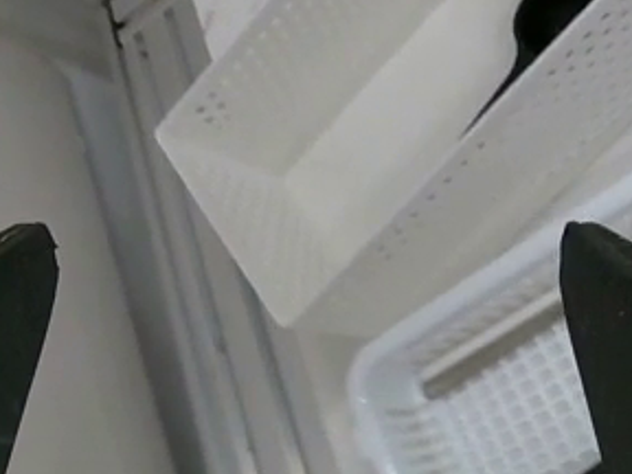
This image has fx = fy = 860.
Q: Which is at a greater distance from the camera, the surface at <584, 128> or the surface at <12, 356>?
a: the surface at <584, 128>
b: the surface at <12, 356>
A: a
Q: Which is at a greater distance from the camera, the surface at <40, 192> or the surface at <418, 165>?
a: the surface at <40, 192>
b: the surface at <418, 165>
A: a
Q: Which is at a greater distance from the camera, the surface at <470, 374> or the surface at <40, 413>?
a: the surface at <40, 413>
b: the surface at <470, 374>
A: a
